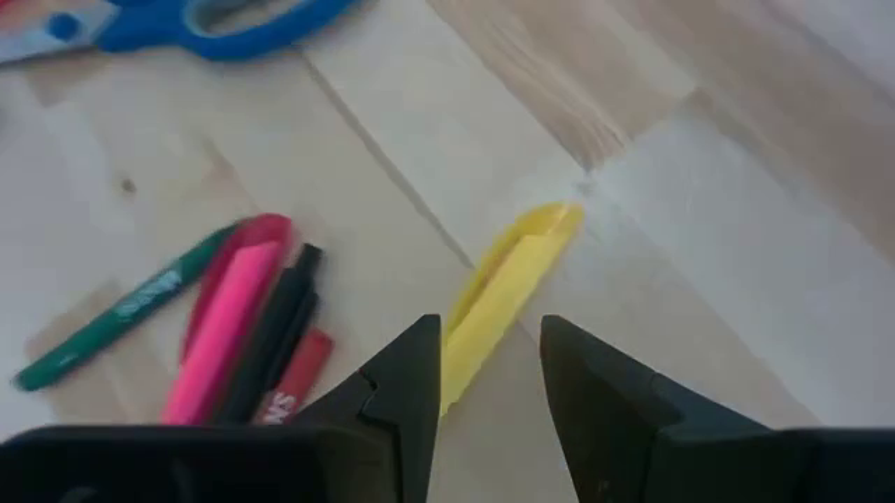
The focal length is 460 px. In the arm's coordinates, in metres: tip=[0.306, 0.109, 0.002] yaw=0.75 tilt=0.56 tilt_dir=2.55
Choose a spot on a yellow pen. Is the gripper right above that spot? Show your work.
Yellow pen: pixel (492, 302)
Spot straight below the gripper: (495, 332)
Offset right in the image ≈ 0.000 m
Offset up in the image ≈ 0.007 m
Image right, in the arm's axes = (cos(yaw), sin(yaw)) = (cos(0.75), sin(0.75)) = (0.732, 0.682)
Image up, in the arm's axes = (-sin(yaw), cos(yaw)) = (-0.682, 0.732)
Move = offset right × image right + offset up × image up = 0.000 × (0.732, 0.682) + 0.007 × (-0.682, 0.732) = (-0.005, 0.005) m
Goal = tip + move = (0.306, 0.109) + (-0.005, 0.005) = (0.301, 0.114) m
Distance to move = √((-0.005)² + 0.005²) = 0.007 m
Lined up (within 0.02 m)? 0.007 < 0.02, so yes
